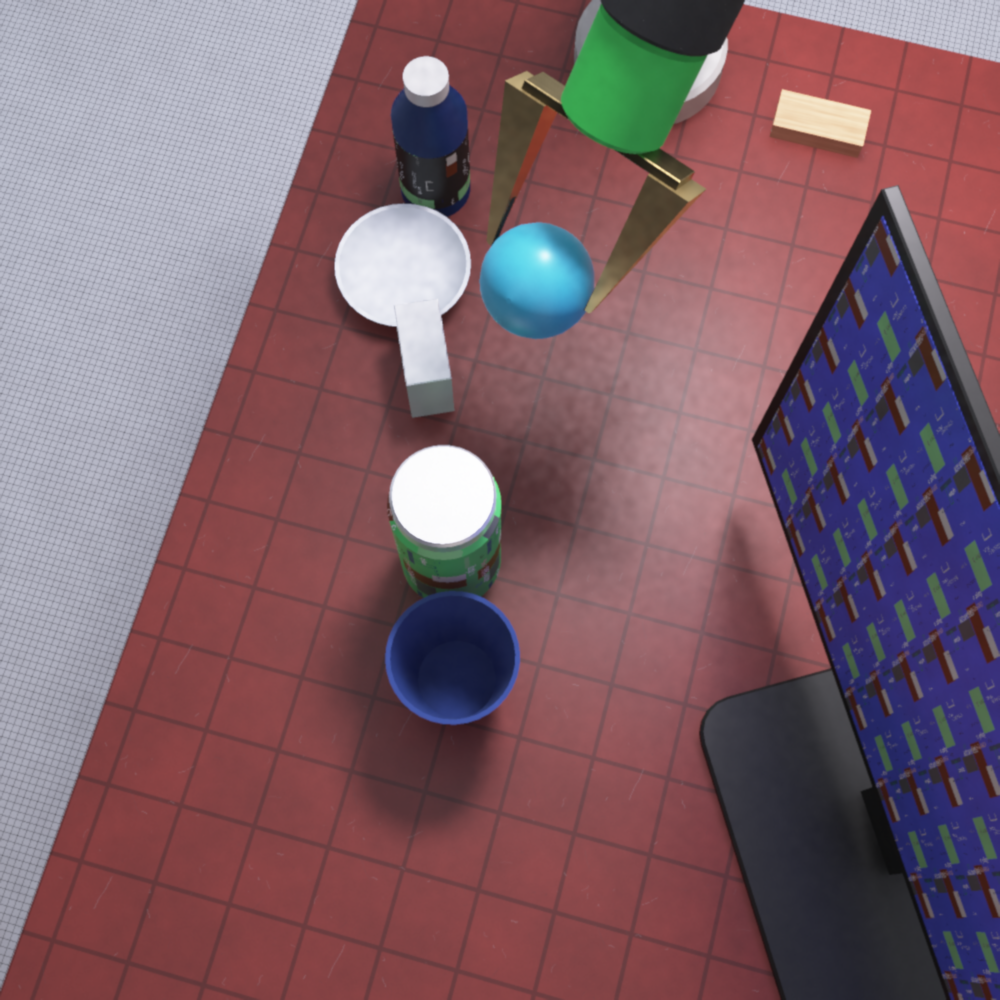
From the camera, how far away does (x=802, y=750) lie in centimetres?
90.0

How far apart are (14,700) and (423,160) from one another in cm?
108.0

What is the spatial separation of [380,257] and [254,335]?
0.362 feet

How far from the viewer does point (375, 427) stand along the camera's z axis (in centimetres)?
97.9

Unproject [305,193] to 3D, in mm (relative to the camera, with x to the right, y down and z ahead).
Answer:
(-148, -233, 1035)

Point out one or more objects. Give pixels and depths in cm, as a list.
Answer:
- jar [446, 521]: 79.9 cm
- bowl [401, 261]: 101.3 cm

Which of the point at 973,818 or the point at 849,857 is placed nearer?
the point at 973,818

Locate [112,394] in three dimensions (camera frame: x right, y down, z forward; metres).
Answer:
(-0.528, -0.144, 1.852)

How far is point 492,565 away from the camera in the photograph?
0.89m

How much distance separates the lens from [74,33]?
2.02 meters

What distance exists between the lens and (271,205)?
1937mm

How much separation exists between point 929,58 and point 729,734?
1.844 feet

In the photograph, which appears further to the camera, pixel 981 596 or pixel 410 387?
pixel 410 387

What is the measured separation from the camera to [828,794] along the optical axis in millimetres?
892

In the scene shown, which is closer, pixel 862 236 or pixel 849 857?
pixel 862 236

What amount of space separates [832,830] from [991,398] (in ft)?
1.10

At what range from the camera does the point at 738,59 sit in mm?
1070

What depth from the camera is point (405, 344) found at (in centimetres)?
93.0
